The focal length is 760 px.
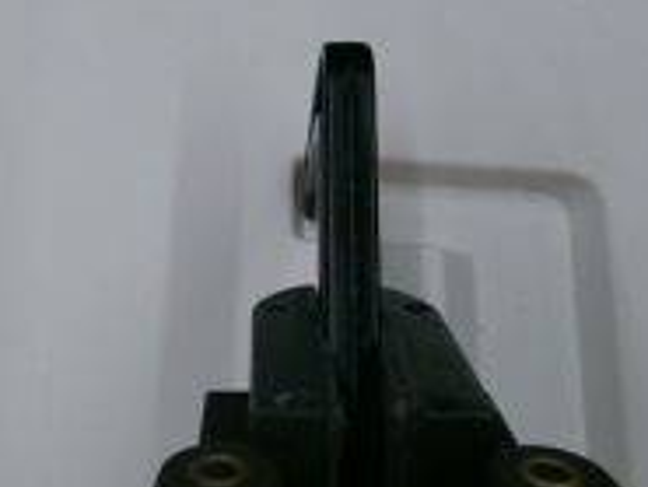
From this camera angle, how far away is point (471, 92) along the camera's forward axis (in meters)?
0.14

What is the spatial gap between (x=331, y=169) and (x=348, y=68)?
0.01 metres

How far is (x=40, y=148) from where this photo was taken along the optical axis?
0.12 meters

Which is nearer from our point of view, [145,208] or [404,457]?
[404,457]

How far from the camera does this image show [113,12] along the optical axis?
13.4 cm

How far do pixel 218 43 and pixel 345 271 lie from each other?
6.1 centimetres

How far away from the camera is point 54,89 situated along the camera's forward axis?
0.13 m

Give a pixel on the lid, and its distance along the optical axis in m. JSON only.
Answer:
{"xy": [43, 306], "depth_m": 0.111}

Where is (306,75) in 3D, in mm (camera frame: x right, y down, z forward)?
(-3, -29, 134)

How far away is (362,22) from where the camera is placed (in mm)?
140

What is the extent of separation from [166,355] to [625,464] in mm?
72

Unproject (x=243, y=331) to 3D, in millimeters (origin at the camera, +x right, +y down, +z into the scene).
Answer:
(-12, 13, 115)

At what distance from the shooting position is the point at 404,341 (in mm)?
87

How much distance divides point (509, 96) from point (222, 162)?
5.2cm

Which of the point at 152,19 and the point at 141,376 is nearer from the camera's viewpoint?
the point at 141,376

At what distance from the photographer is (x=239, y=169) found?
0.12 m

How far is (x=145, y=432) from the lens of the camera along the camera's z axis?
106mm

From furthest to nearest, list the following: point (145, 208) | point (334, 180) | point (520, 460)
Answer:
point (145, 208) → point (334, 180) → point (520, 460)
